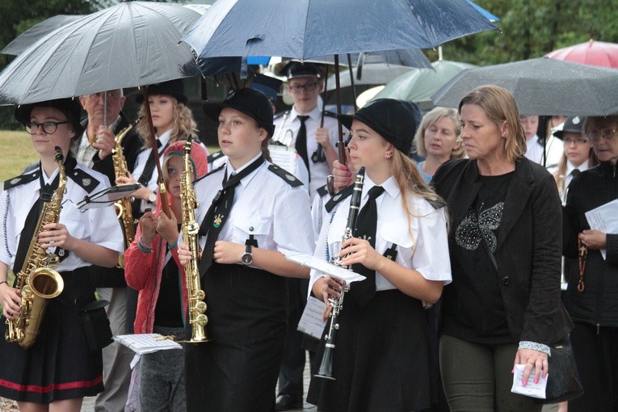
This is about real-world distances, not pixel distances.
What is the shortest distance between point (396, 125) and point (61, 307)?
254 centimetres

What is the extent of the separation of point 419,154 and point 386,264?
6.50 meters

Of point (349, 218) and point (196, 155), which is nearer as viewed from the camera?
point (349, 218)

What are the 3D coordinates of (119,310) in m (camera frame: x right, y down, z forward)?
(-1.48, 0.82, 14.75)

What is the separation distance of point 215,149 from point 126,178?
20.1 metres

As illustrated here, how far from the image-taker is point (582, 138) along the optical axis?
48.8 ft

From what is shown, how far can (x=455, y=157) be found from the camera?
599 inches

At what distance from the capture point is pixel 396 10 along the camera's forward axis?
9.31m

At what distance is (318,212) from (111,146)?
1649mm

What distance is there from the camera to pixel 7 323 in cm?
1098

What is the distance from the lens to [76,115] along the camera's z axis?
11.6 m

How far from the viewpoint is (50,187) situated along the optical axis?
1134cm

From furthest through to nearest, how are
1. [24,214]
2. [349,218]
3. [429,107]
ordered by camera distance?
[429,107] > [24,214] > [349,218]

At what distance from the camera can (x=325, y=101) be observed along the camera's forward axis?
53.0 ft

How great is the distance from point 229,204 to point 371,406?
64.7 inches

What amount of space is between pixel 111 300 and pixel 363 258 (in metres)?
6.02

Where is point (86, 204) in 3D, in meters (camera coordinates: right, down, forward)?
(-1.24, -0.01, 10.50)

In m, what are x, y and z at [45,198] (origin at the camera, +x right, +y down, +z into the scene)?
(-1.55, -0.05, 11.10)

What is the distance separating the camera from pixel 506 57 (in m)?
46.8

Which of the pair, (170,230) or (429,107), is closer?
(170,230)

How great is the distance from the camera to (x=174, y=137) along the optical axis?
1403 cm

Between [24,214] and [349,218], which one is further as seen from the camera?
[24,214]

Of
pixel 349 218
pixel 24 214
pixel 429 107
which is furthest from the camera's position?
pixel 429 107
